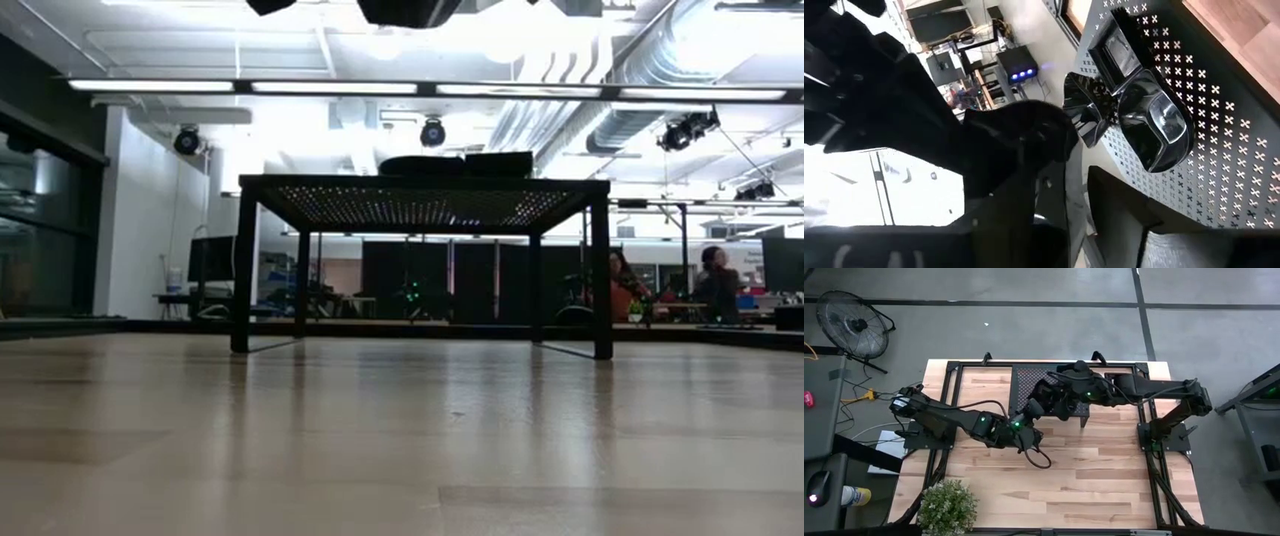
(1) Teleop check — nudging the hand 7.5 inches forward, would it still be short of the rack at 1220,141? Return a boolean.
Solution: false
(2) How far am I from the plates at 1153,122, measured at the fingertips? (in inches) No need to be exact. Spell it out.
Solution: six inches
(3) By how much, and which way, is the rack at 1220,141 off to the side of the gripper? (in inches) No need to be exact. Spell it out.
Solution: right five inches
